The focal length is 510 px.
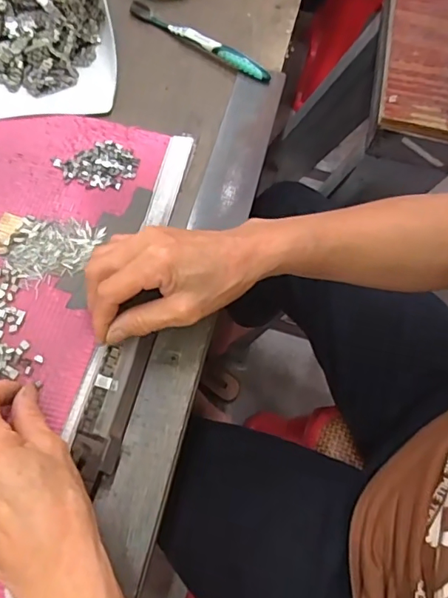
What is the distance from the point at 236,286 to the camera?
0.353 metres

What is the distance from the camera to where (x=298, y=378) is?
1137 mm

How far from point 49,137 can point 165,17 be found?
0.684ft

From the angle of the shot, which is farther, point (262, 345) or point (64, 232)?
point (262, 345)

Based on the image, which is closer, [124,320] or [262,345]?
[124,320]

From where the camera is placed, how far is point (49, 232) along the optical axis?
41.2 centimetres

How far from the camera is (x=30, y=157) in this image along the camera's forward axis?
17.38 inches

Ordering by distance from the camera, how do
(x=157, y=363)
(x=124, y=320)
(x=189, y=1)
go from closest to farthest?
(x=124, y=320)
(x=157, y=363)
(x=189, y=1)

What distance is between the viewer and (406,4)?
641 mm

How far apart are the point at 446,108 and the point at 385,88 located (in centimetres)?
6.9

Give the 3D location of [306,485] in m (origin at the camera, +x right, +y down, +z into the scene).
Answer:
(0.081, 0.189, 0.586)

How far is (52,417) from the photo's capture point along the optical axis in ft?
1.194

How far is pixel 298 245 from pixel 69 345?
0.185m

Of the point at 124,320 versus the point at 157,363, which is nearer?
the point at 124,320

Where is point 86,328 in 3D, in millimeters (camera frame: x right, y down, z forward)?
(-108, 20, 390)

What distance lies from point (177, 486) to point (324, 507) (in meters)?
0.149

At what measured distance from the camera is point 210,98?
1.648ft

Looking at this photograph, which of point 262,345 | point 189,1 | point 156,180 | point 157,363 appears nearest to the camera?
point 157,363

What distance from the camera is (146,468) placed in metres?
0.370

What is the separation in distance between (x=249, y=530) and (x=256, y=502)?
0.107ft

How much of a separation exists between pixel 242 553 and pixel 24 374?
0.278 m

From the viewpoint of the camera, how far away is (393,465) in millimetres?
481

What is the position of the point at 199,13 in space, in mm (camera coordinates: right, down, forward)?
(-29, -320, 532)
